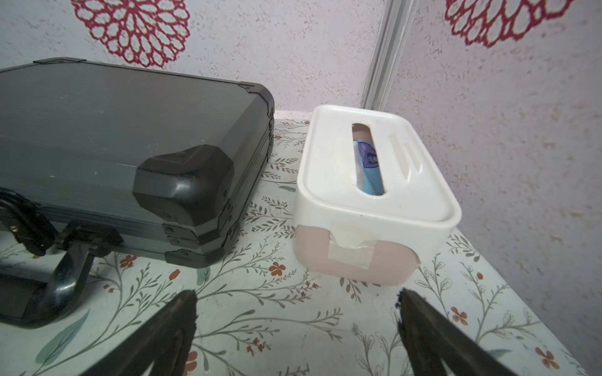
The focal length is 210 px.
Quick one: is the thicker dark grey case seen at (134, 150) leftward of the tool tip?
A: Yes
B: No

A

fingertips to the thicker dark grey case seen at (134, 150), forward component along the gripper's pointing direction only?
A: 9 centimeters
B: 17 centimeters

A

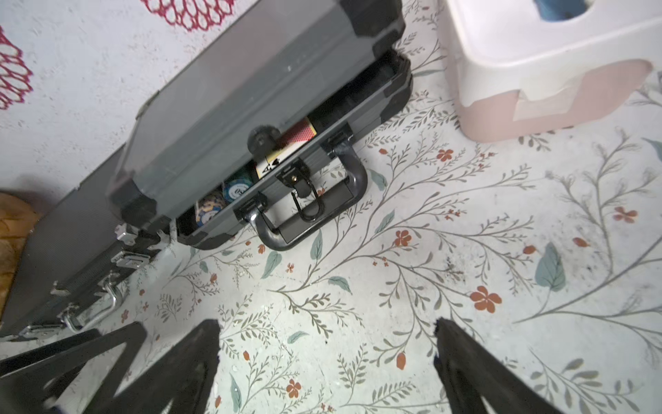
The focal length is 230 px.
Quick one: is the handle seen at (345, 193) leftward of the tool tip?
A: No
B: Yes

A

fingertips to the handle seen at (345, 193), forward component along the gripper's pointing direction only?
A: 26 centimeters
B: 16 centimeters

B

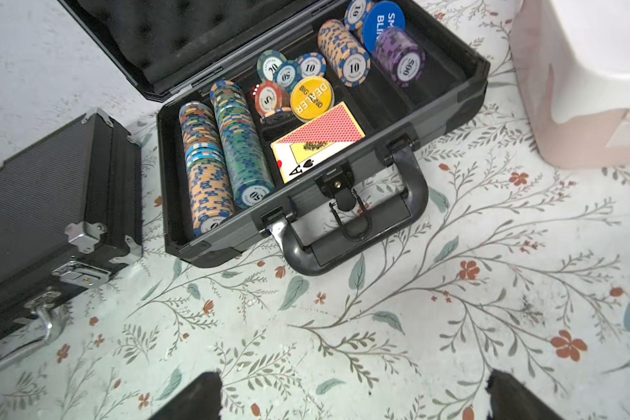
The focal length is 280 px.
Quick one: is the latch seen at (78, 273) leftward of the tool tip?
A: Yes
B: No

A

fingertips to the handle seen at (313, 258), forward component along the gripper's pointing direction only?
A: 21 centimeters
B: 30 centimeters
C: 14 centimeters
D: 43 centimeters

C

